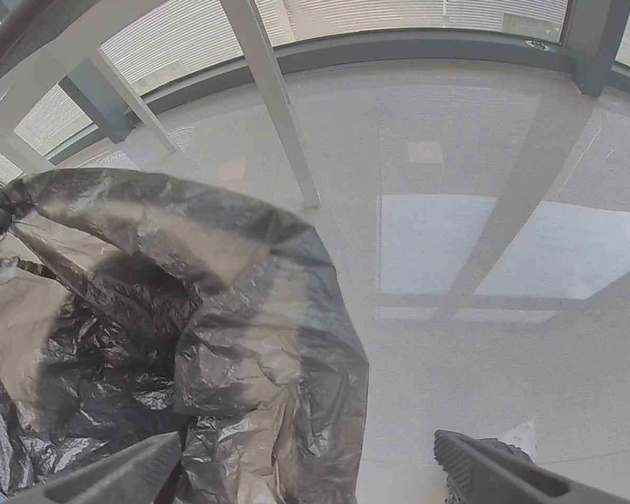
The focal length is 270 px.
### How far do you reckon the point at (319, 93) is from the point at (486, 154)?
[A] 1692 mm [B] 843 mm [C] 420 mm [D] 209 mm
[C] 420 mm

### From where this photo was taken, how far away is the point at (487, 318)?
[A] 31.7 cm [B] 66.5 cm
[A] 31.7 cm

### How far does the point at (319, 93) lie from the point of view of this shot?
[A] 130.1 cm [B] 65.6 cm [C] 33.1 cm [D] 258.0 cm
[B] 65.6 cm

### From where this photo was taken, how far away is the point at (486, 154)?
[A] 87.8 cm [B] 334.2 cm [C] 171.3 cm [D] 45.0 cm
[D] 45.0 cm

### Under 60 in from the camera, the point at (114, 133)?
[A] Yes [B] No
[A] Yes

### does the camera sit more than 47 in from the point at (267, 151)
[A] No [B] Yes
[A] No

